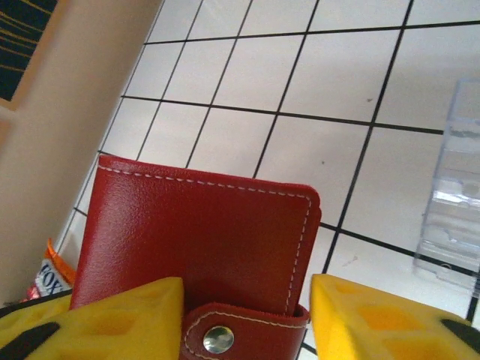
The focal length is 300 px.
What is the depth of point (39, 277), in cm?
40.6
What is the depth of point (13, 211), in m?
0.474
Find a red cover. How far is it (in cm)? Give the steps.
Location: (235, 235)
Edge pixels: (85, 231), (308, 259)
Size in pixels = √((308 − 85)² + (259 − 231)²) = 225 px
Physical size ≈ 6.8 cm
Distance from the camera = focal length × physical size ÷ size in pixels = 300 × 6.8 ÷ 225 = 9.1 cm
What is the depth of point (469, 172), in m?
0.218
